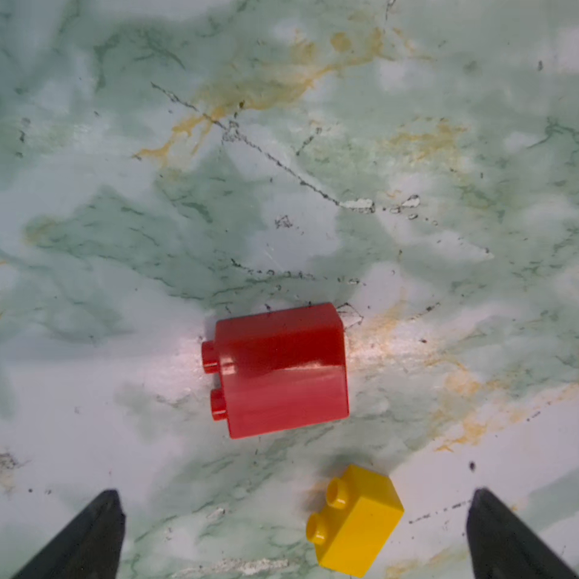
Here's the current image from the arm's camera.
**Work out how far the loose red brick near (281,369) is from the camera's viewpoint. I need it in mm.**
122 millimetres

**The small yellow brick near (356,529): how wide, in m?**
0.024 metres

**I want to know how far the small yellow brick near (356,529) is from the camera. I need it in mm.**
144 millimetres

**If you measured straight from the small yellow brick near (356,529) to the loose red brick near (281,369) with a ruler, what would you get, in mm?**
67 millimetres

